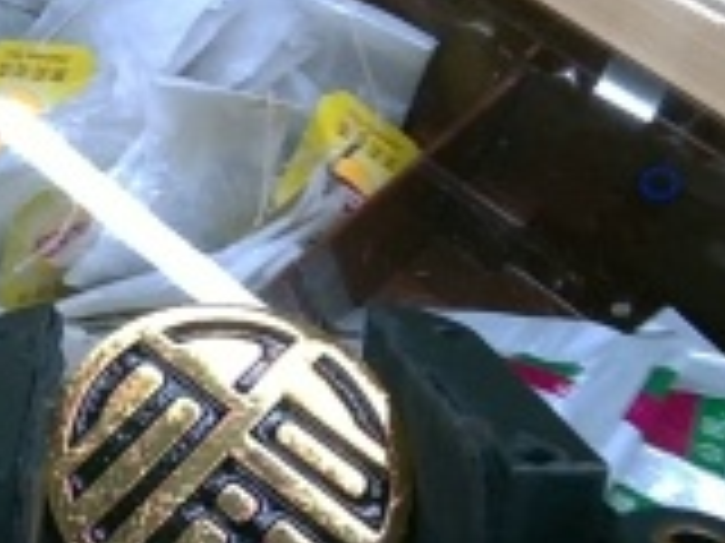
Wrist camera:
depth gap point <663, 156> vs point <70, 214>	3.7 centimetres.
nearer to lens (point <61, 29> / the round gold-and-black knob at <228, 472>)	The round gold-and-black knob at <228, 472>.
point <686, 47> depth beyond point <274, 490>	22.5 centimetres.
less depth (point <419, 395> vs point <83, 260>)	Point <419, 395>.
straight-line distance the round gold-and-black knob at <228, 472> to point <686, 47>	25.9 centimetres.
